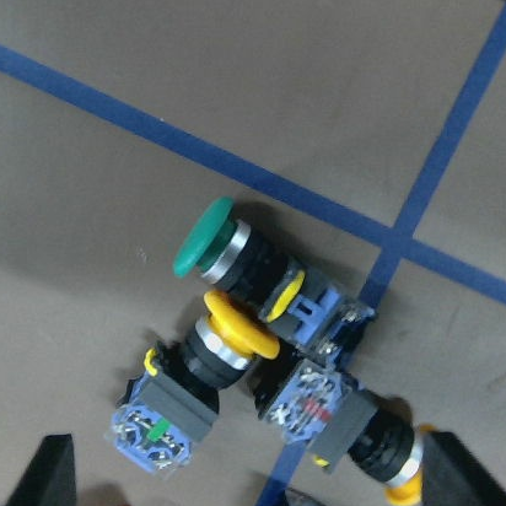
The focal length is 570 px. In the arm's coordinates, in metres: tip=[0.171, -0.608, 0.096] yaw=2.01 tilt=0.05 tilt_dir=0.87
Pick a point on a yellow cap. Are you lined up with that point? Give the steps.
Yellow cap: at (241, 332)
Spot straight below the gripper: (234, 356)
Gap right in the picture: about 0.003 m
Gap up in the picture: about 0.011 m
Picture right, in the arm's axes = (cos(yaw), sin(yaw)) = (cos(2.01), sin(2.01)) = (-0.425, 0.905)
Picture up, in the arm's axes = (-sin(yaw), cos(yaw)) = (-0.905, -0.425)
Move = gap right * picture right + gap up * picture up = 0.003 * (-0.425, 0.905) + 0.011 * (-0.905, -0.425) = (-0.011, -0.002) m
Target = tip + move = (0.171, -0.608) + (-0.011, -0.002) = (0.160, -0.610) m
Distance to move = sqrt((-0.011)^2 + (-0.002)^2) = 0.011 m
Lined up (within 0.02 m)? 0.011 < 0.02, so yes
